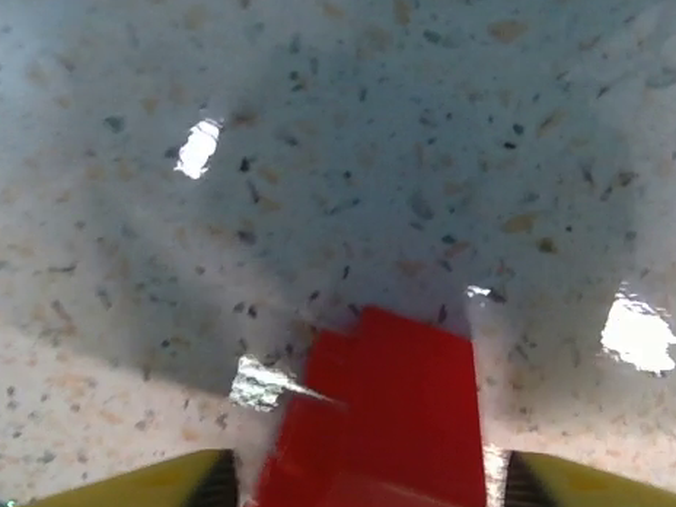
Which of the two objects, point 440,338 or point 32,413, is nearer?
point 440,338

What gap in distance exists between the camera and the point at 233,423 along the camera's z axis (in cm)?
10.8

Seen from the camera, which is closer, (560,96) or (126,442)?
(560,96)

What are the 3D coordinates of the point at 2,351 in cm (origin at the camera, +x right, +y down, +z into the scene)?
(-6.2, 1.8, 10.7)

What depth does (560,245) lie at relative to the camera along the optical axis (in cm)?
8.1

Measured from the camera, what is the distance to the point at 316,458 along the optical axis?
6.8cm

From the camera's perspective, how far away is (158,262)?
0.092 m

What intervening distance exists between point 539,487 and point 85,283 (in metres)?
0.077

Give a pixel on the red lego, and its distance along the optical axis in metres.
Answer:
(385, 461), 0.066 metres

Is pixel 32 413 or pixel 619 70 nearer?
pixel 619 70

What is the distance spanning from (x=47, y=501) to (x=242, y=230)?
0.044 meters

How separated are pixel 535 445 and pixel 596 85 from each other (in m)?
0.064

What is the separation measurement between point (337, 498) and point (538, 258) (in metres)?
0.044

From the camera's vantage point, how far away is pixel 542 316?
8.7 cm

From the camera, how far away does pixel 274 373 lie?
0.100m

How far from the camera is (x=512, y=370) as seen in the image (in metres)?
0.093

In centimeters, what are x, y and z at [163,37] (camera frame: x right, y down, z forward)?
(-2.2, -2.8, 7.4)

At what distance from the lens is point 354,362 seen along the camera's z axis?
0.257 feet
